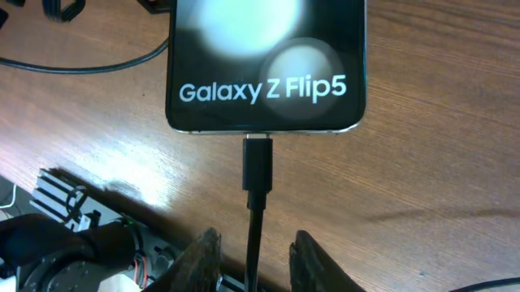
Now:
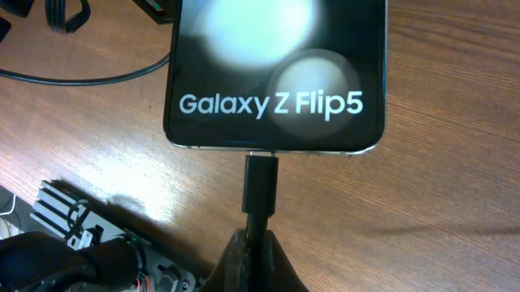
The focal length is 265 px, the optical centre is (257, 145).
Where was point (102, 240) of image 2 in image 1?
[100, 224]
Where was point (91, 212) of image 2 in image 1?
[88, 198]
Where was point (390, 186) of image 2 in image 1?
[375, 167]
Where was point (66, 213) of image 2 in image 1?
[64, 200]
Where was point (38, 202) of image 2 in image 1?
[37, 189]
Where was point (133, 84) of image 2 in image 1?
[126, 73]
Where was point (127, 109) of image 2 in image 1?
[121, 97]
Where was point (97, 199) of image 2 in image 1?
[95, 186]
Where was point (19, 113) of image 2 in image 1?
[15, 104]
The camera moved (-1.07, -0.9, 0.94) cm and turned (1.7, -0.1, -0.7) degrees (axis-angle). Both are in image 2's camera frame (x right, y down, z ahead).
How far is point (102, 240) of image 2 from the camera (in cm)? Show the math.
Match in image 1: (100, 224)
Lens distortion: small
With the camera's turn undone = (100, 224) rotated by (-1.7, 0.1, 0.7) degrees = (98, 231)
Disparity in y = 231 - 240 = -9 px, too small to triangulate
Estimated depth ≈ 34.2 cm
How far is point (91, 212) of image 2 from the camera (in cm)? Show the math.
Match in image 1: (88, 198)
Lens distortion: small
With the camera's turn undone = (88, 198) rotated by (-1.7, 0.1, 0.7) degrees = (87, 204)
Disparity in y = 204 - 212 = -8 px, too small to triangulate
Estimated depth ≈ 35.4 cm
